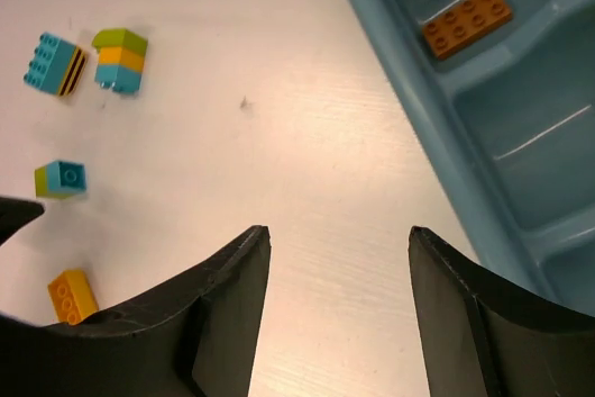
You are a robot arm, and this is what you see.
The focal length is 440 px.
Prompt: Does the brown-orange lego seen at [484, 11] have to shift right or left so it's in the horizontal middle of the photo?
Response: left

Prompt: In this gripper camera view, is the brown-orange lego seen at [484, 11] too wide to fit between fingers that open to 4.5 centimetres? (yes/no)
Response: no

